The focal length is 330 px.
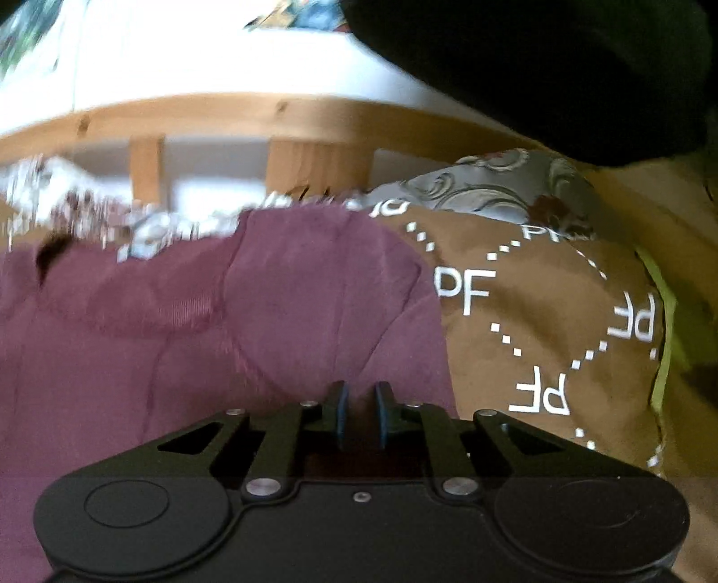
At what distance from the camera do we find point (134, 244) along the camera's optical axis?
0.232 metres

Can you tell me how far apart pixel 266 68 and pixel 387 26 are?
298 millimetres

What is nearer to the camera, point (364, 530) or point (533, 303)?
point (364, 530)

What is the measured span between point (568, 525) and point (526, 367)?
12.7 centimetres

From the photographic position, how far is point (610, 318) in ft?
0.458

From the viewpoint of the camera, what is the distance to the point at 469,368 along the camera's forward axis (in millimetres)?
161

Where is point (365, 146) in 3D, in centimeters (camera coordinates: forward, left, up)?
(33.7, -0.2, 17.8)

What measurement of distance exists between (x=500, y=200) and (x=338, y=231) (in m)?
0.126

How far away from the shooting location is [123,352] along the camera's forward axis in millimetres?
166

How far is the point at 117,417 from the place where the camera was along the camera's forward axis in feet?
0.484

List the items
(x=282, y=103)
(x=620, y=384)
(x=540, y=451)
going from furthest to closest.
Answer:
(x=282, y=103) → (x=620, y=384) → (x=540, y=451)

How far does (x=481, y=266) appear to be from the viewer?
166 mm

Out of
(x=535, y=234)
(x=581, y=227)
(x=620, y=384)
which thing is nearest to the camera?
(x=620, y=384)

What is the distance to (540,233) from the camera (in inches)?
6.82

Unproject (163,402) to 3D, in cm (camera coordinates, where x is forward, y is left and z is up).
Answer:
(15.4, 10.8, -5.0)

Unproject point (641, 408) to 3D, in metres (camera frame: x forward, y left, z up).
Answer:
(0.123, -0.144, -0.051)

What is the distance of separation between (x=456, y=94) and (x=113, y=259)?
271mm

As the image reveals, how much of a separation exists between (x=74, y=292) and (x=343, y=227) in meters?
0.212

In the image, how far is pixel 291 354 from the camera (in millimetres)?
164

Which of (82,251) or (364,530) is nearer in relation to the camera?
(364,530)

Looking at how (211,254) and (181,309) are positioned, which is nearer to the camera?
(181,309)

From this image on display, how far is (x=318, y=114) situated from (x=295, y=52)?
0.374ft

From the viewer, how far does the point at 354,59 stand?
0.329 m
